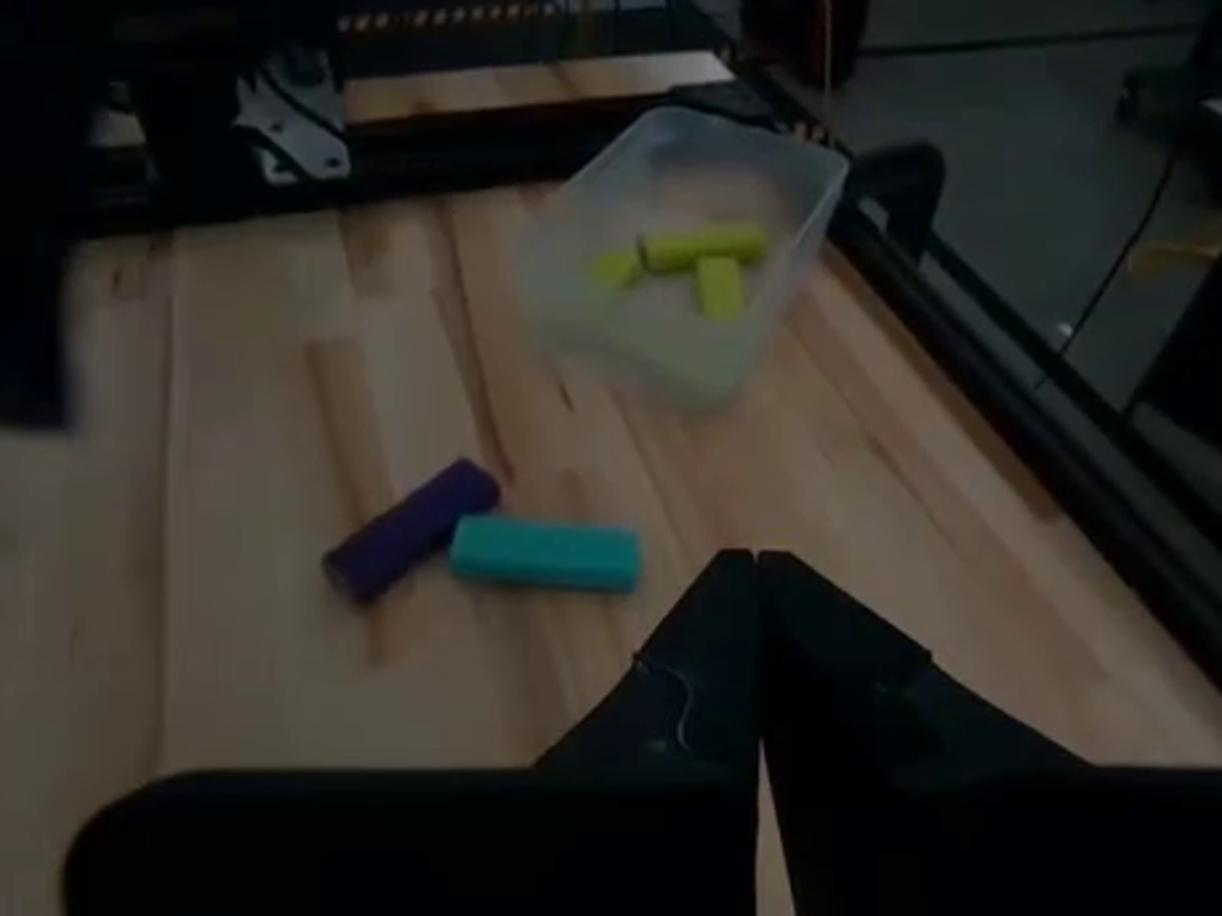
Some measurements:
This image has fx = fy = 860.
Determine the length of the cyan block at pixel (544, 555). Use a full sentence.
At its longest, the cyan block at pixel (544, 555) measures roughly 7.6cm.
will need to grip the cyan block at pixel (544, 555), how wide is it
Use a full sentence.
To fit around the cyan block at pixel (544, 555), the fingers should spread 2.7cm.
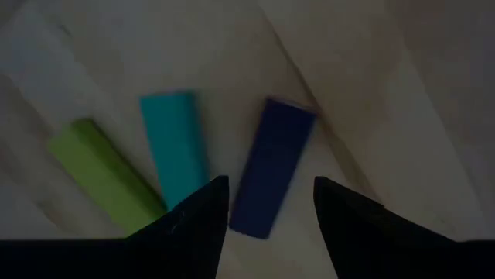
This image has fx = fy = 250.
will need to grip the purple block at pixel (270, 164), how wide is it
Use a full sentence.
To fit around the purple block at pixel (270, 164), the fingers should spread 2.4cm.
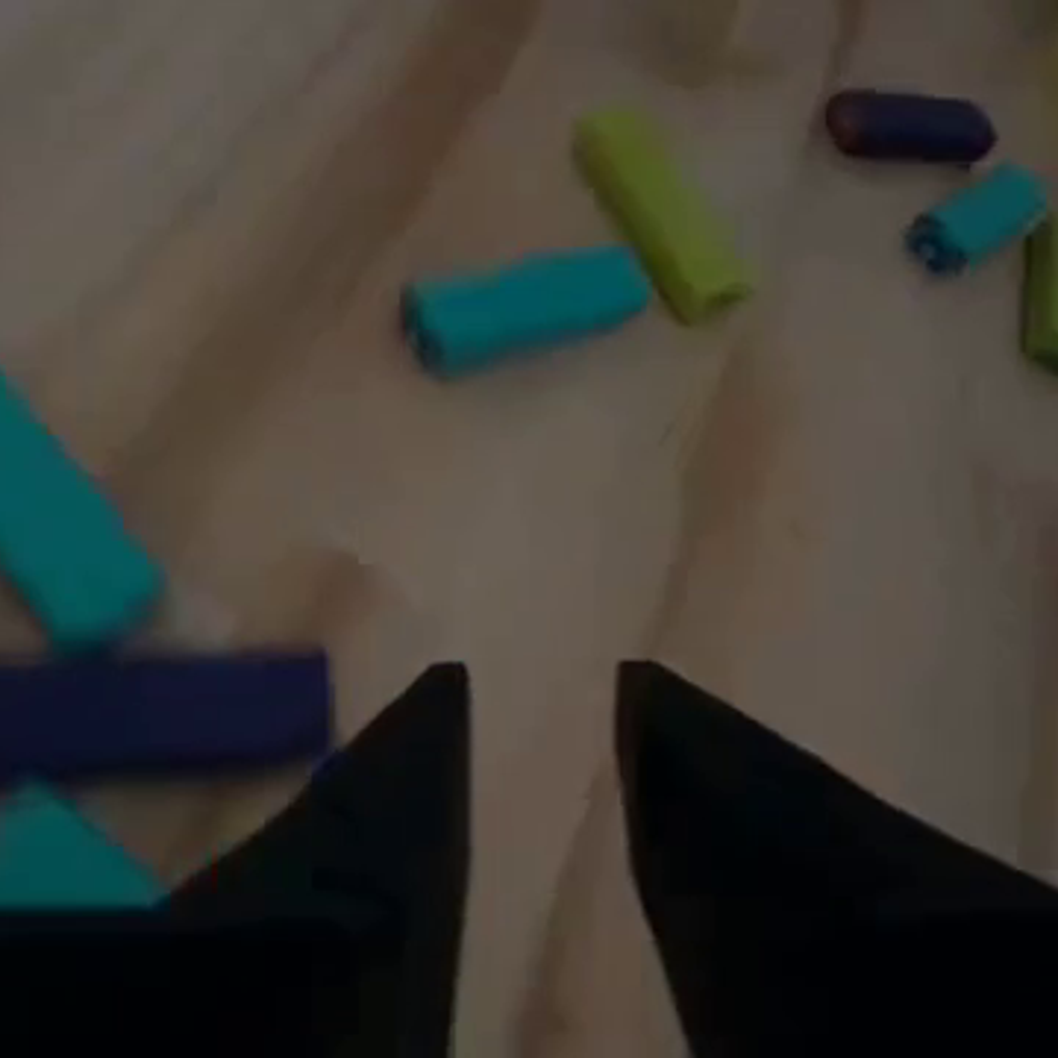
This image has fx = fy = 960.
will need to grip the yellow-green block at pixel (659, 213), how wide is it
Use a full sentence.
To fit around the yellow-green block at pixel (659, 213), the fingers should spread 2.9cm.
